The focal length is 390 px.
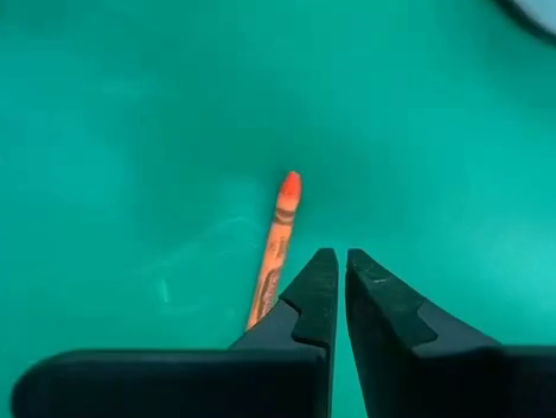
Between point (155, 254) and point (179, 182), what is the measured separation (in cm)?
3.4

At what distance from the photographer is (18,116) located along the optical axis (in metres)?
0.157

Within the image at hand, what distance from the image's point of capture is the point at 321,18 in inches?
5.78

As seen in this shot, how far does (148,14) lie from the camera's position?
14.7cm

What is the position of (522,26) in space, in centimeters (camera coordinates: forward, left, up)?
(14.6, -9.9, 7.4)

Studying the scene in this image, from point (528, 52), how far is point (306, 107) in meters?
0.094

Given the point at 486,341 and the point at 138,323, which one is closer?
the point at 486,341

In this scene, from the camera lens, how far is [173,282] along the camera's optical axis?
0.173m

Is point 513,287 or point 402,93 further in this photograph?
point 513,287

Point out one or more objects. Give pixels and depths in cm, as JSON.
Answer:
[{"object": "thin orange-red crayon", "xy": [275, 246], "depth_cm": 16.4}]

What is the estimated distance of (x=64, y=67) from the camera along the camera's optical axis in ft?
0.500

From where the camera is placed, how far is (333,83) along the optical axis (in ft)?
0.501

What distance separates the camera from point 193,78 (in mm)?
153

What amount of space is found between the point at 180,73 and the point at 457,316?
162mm

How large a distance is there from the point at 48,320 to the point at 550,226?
0.230 m

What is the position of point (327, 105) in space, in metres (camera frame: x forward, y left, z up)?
(0.155, -0.020, 0.042)

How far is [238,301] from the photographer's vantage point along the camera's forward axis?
0.175 metres

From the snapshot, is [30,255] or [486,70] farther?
[30,255]
